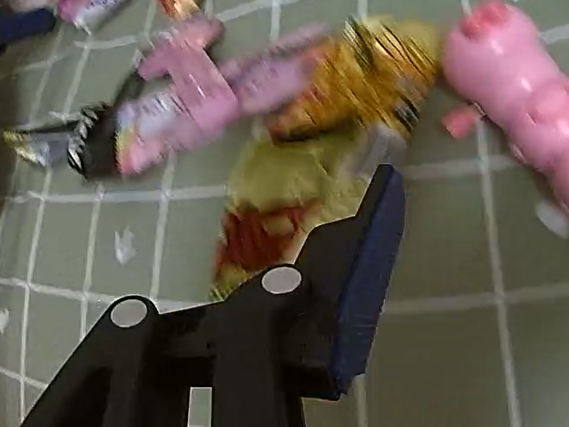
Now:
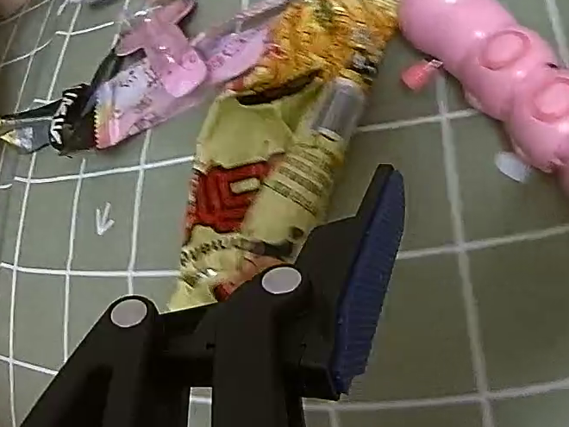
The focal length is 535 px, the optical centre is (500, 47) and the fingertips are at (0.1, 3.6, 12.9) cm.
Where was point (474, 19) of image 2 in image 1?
[521, 70]
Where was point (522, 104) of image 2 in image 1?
[567, 160]
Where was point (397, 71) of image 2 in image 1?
[437, 115]
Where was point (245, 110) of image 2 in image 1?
[280, 152]
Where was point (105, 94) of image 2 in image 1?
[128, 118]
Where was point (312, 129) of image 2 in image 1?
[350, 174]
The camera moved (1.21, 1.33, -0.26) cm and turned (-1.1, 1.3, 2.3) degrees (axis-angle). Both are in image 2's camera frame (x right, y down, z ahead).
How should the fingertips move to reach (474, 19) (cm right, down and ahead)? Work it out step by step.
In image 1: (521, 70)
Lens distortion: small
With the camera's turn undone = (521, 70) rotated by (1.1, -1.3, -2.3) degrees = (510, 59)
Parallax in y = 59 − 19 = 40 px
Pixels from centre = 59 − 47 = 12 px
Depth = (focal length × move down − pixels from centre × move ahead) / parallax = (535 × 1.33 − 12 × (-0.26)) / 40 = (711.55 − (-3.12)) / 40 = 714.67 / 40 = 17.9 cm
Right of the camera = (x − centre x) × depth / focal length = (474 − 500) × 17.9 / 535 = -0.9 cm
Down from the camera = (y − centre y) × depth / focal length = (19 − 47) × 17.9 / 535 = -0.9 cm
From the fingertips = (right, down, depth) − fingertips = (-0.9, -0.9, 17.9) − (0.1, 3.6, 12.9) = (-1.0, -4.5, 5.0) cm
Is that point where the fingertips would close? no
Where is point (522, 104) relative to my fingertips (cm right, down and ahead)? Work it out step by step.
In image 1: (567, 160)
Lens distortion: small
With the camera's turn undone = (567, 160) rotated by (1.1, -1.3, -2.3) degrees = (559, 147)
Parallax in y = 147 − 104 = 43 px
Pixels from centre = 147 − 47 = 100 px
Depth = (focal length × move down − pixels from centre × move ahead) / parallax = (535 × 1.33 − 100 × (-0.26)) / 43 = (711.55 − (-26)) / 43 = 737.55 / 43 = 17.2 cm
Right of the camera = (x − centre x) × depth / focal length = (522 − 500) × 17.2 / 535 = 0.7 cm
Down from the camera = (y − centre y) × depth / focal length = (104 − 47) × 17.2 / 535 = 1.8 cm
From the fingertips = (right, down, depth) − fingertips = (0.7, 1.8, 17.2) − (0.1, 3.6, 12.9) = (0.6, -1.8, 4.3) cm
Is that point where the fingertips would close? no
